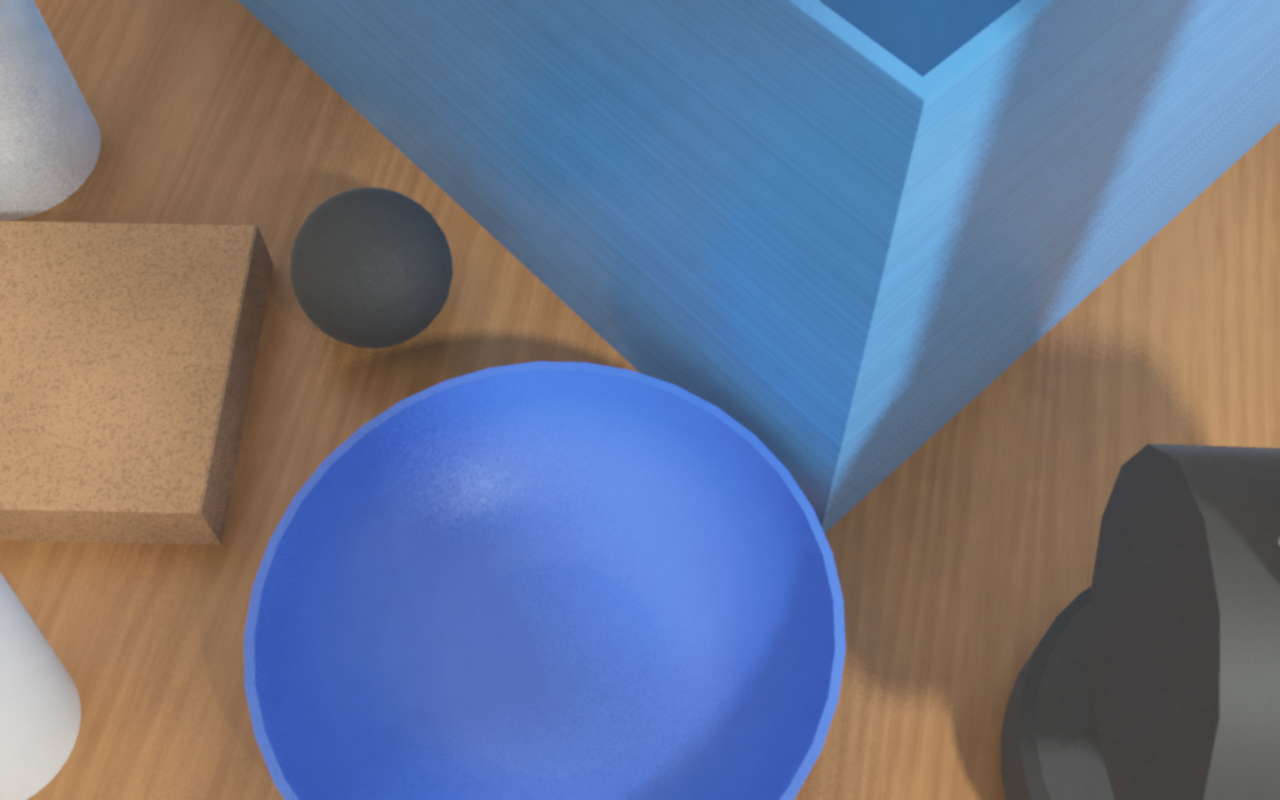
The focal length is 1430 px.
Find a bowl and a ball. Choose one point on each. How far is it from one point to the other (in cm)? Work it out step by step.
Bowl: pixel (546, 602), depth ≈ 47.1 cm
Ball: pixel (371, 267), depth ≈ 48.0 cm
Offset in the image plane ≈ 12.6 cm
Depth offset = 48.0 - 47.1 = 0.9 cm
Straight-line distance = √(offset in the image plane² + depth offset²) = √(12.6² + 0.9²) = 12.6 cm
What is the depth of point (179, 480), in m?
0.469
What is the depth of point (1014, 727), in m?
0.428
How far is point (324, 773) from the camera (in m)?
0.421
